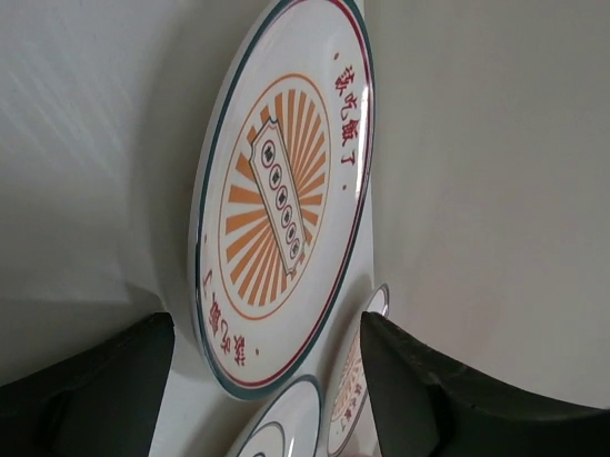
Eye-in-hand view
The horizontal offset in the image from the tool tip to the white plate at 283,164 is 0.8 cm to the right.
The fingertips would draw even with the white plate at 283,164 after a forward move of 7.8 cm.
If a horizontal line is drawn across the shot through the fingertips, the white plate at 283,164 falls above it.
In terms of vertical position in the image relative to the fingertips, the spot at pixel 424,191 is further up.
